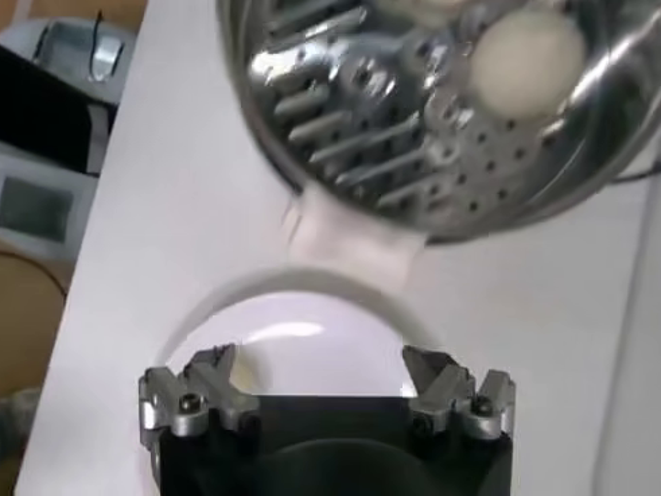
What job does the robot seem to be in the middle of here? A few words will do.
Moving buns between a steamer and a plate

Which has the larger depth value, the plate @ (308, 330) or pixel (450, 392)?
The plate @ (308, 330) is more distant.

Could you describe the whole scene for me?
A black and grey gripper with its jaws spread apart reaches over a white table, with a pale round plate just beyond it. At the top is a shiny metal steamer with a perforated base and pale, round, bun-like food inside. Off the left edge of the table, some grey and black equipment and a brown floor can be seen.

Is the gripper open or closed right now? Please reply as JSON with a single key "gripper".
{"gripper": "open"}

